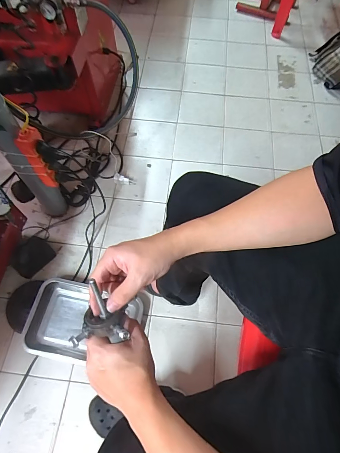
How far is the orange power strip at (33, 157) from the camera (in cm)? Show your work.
Edges: (27, 125), (49, 187)
True size: about 17.6 cm
Size in pixels = sqrt((49 - 27)^2 + (187 - 125)^2) = 66 px
Focal length: about 280 px
Depth = focal length * true size / size in pixels = 280 * 17.6 / 66 = 74.7 cm
